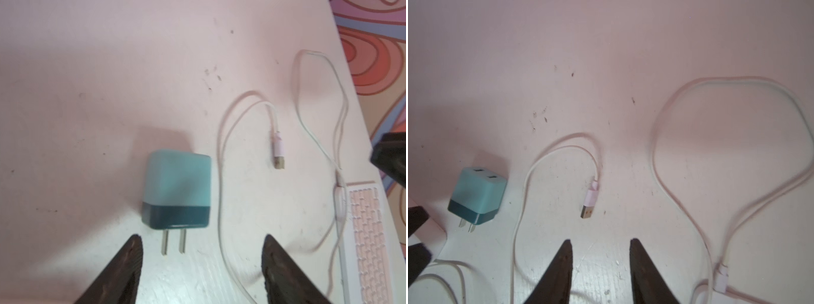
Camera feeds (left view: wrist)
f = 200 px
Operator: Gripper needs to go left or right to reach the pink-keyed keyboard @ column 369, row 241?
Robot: right
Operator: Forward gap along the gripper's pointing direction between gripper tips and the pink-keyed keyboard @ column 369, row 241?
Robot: approx. 5.1in
